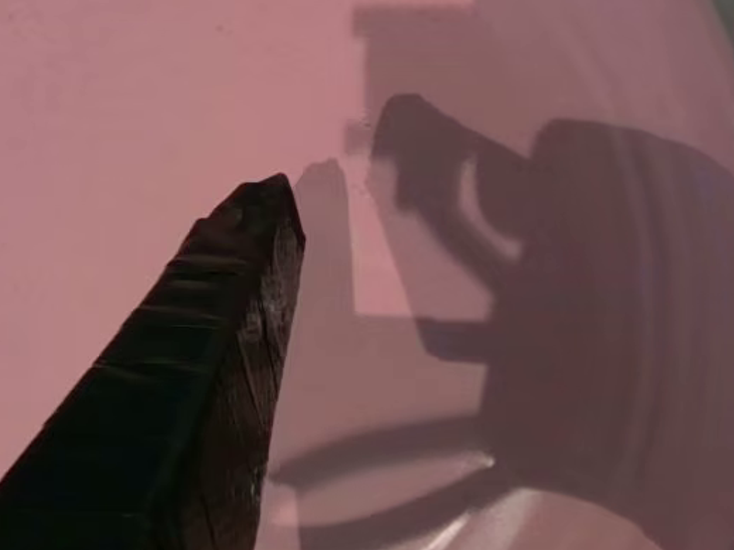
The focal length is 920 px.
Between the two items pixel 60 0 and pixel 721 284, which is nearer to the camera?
pixel 721 284

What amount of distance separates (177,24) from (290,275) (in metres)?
0.07

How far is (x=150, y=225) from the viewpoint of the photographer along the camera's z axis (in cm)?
17.7

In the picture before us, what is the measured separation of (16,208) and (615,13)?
11.8 cm

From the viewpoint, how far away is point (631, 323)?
0.14m

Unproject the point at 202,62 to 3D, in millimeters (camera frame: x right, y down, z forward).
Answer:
(-28, -37, 170)

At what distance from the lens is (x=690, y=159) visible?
0.13 metres

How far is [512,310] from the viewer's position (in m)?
0.15

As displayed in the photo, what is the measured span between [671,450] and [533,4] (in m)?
0.07

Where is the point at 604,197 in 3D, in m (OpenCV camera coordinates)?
(0.037, -0.012, 0.139)

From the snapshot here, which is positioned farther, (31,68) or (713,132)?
(31,68)

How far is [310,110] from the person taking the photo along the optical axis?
162 mm

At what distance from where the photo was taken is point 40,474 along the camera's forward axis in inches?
3.24

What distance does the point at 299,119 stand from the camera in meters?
0.16

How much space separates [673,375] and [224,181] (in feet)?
0.28

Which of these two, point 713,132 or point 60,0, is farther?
point 60,0

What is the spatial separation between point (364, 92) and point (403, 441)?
0.06 metres

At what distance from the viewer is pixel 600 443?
144mm

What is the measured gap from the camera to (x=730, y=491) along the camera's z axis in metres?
0.12

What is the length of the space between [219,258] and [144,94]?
74 mm

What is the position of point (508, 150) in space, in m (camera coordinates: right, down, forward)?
(0.023, -0.020, 0.146)
